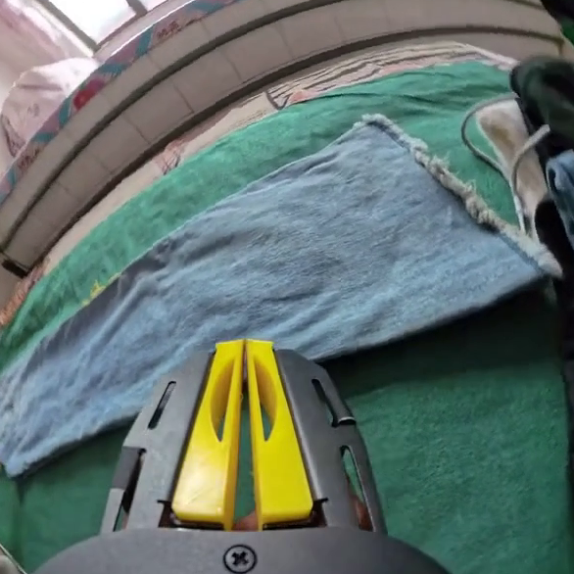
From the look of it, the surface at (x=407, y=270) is 29.2 cm from the camera.
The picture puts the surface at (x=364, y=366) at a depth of 26.9 cm.
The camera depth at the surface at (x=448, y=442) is 20.3 cm.
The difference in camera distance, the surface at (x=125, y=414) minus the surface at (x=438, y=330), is 7.0 cm.
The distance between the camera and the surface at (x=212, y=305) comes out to 36.4 cm.
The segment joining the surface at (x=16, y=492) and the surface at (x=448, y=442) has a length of 96.2 cm.
